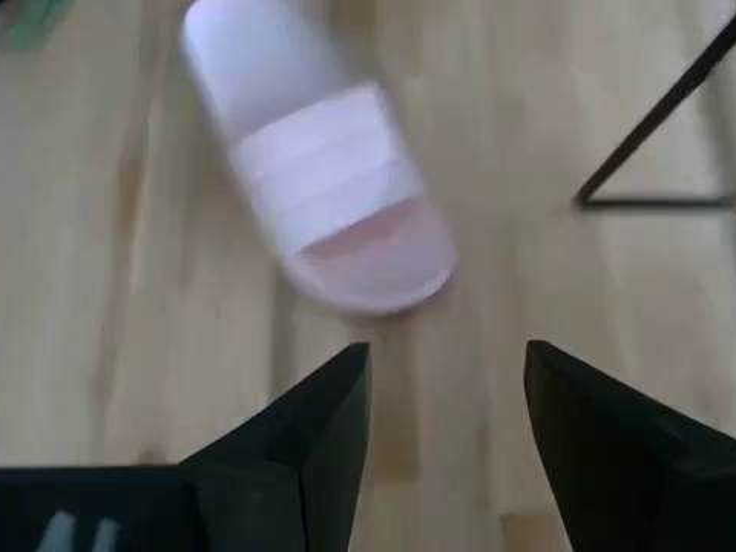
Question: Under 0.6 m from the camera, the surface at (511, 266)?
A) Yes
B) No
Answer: A

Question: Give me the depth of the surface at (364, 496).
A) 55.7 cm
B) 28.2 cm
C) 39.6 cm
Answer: B

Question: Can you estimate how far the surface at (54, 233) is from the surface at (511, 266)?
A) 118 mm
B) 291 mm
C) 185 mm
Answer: B

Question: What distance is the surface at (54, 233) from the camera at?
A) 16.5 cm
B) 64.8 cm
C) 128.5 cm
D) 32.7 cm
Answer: D

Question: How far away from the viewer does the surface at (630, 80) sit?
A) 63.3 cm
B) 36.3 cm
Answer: B

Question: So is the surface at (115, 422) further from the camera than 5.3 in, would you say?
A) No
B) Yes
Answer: B

